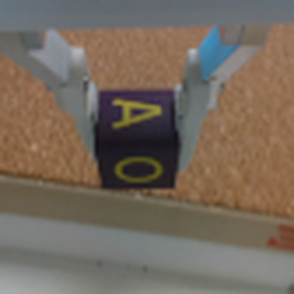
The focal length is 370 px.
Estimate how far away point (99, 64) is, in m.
0.319
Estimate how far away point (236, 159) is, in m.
0.264
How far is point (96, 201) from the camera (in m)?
0.235
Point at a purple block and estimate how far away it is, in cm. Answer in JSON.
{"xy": [138, 141], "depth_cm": 17.9}
